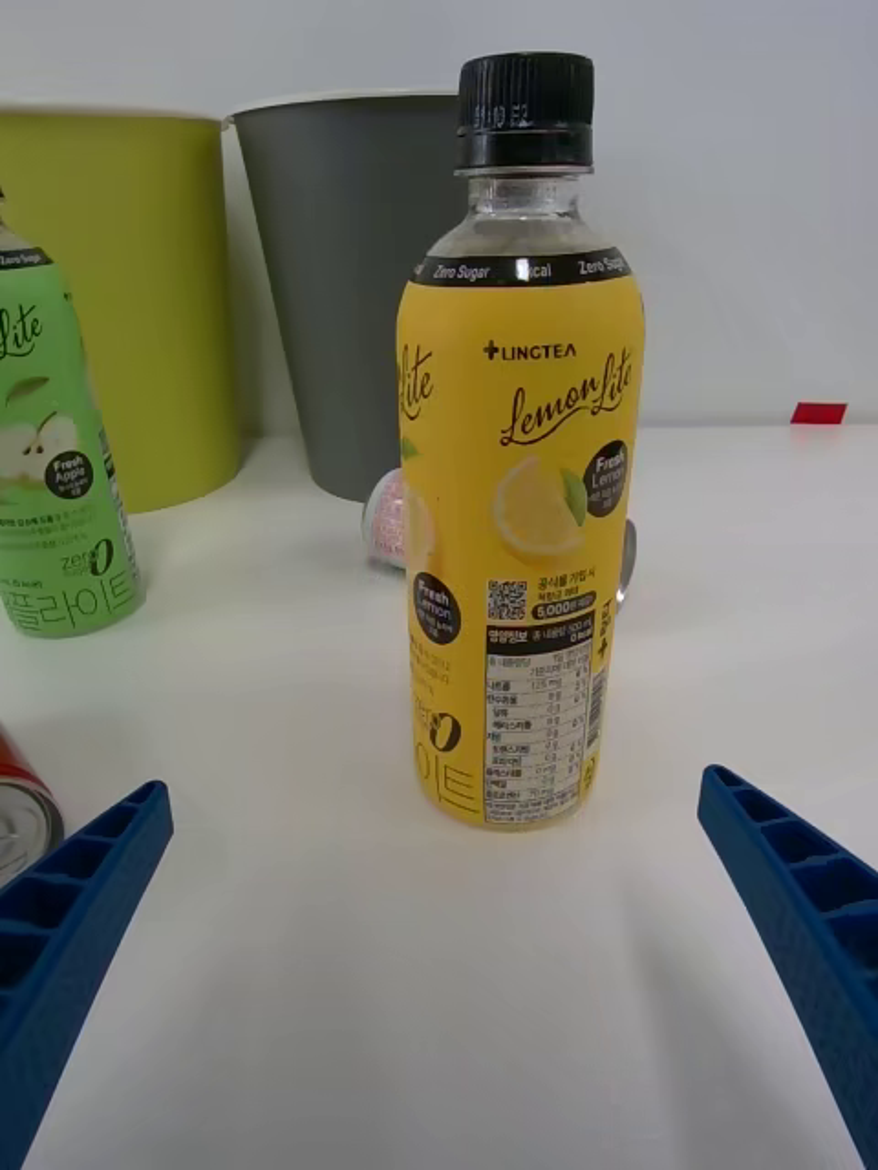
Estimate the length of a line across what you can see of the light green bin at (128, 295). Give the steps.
Actual span ~ 22.7 cm
Edge pixels: (104, 111), (143, 510)
Span in pixels = sqrt((143 - 104)**2 + (510 - 111)**2) = 401 px
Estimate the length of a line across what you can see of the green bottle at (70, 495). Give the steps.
Actual span ~ 15.5 cm
Edge pixels: (70, 293), (70, 637)
Span in pixels = 637 - 293 = 344 px
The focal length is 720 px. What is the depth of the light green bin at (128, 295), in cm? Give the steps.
Depth = focal length * actual span / span in pixels = 720 * 22.7 / 401 = 40.8 cm
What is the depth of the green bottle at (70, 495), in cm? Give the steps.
Depth = focal length * actual span / span in pixels = 720 * 15.5 / 344 = 32.4 cm
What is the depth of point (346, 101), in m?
0.35
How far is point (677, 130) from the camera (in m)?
0.51
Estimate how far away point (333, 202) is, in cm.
38.0
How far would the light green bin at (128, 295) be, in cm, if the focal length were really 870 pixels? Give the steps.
Depth = focal length * actual span / span in pixels = 870 * 22.7 / 401 = 49.2 cm
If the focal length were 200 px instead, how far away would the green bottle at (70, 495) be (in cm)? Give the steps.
Depth = focal length * actual span / span in pixels = 200 * 15.5 / 344 = 9.0 cm
